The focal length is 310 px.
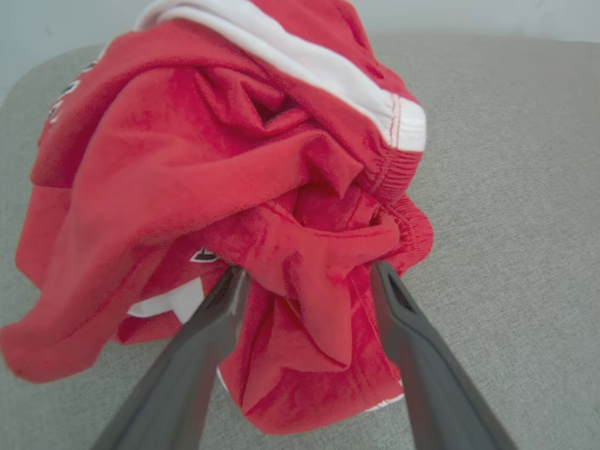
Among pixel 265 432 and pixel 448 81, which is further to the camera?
pixel 448 81

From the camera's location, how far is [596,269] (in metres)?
0.198

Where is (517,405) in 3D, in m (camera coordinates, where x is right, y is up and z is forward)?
(0.117, -0.097, 0.147)

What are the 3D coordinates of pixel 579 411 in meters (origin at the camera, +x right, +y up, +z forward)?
(0.158, -0.105, 0.150)

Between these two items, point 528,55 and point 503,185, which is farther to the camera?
point 528,55

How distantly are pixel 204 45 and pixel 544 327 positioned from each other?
225 millimetres

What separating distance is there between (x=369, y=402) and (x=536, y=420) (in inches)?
4.26

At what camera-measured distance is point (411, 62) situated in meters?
0.287

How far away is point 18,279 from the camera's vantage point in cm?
16.3

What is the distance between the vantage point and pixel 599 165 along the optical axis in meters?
0.257

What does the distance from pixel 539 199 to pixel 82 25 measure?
1.627 ft

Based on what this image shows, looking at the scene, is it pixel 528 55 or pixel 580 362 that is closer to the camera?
pixel 580 362

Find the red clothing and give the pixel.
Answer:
(195, 157)

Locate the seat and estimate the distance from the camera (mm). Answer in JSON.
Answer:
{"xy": [539, 188], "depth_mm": 228}

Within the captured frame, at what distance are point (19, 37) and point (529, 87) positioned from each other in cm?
55.2

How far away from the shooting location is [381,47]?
29.3cm

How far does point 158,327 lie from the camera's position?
5.54 inches

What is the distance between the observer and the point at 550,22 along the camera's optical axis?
535 mm

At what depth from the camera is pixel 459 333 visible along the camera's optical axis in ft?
0.532
